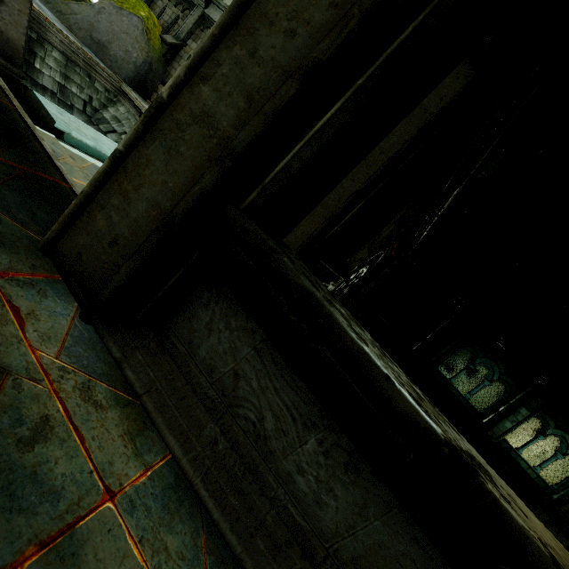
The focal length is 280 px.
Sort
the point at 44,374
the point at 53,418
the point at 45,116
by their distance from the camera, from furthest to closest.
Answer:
the point at 45,116 → the point at 44,374 → the point at 53,418

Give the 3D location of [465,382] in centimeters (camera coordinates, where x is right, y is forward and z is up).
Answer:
(1426, 2242, -774)

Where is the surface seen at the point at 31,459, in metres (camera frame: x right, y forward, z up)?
(-0.82, 0.92, -0.56)

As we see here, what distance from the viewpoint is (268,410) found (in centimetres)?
137

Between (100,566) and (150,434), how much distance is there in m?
0.47

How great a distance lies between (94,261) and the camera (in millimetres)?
1505

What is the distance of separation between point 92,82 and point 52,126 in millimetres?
8604

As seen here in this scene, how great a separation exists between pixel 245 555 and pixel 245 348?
824mm

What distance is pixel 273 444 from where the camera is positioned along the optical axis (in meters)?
1.35

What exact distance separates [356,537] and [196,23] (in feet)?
55.7

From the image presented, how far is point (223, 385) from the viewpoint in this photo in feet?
4.75

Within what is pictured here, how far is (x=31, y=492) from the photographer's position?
86 cm

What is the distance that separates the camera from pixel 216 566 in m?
1.11

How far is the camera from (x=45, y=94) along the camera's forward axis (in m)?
8.72

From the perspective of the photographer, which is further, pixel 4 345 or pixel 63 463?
pixel 4 345

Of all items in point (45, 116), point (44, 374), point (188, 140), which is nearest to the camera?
point (44, 374)

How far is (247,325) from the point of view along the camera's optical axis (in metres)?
1.43

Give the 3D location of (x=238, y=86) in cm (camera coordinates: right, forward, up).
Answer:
(-21, 131, 91)

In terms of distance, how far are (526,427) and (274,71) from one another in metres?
31.2

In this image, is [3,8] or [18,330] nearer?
[18,330]

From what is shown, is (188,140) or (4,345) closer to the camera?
(4,345)

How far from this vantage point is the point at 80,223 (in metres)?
1.55

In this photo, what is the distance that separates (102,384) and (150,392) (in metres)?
0.21
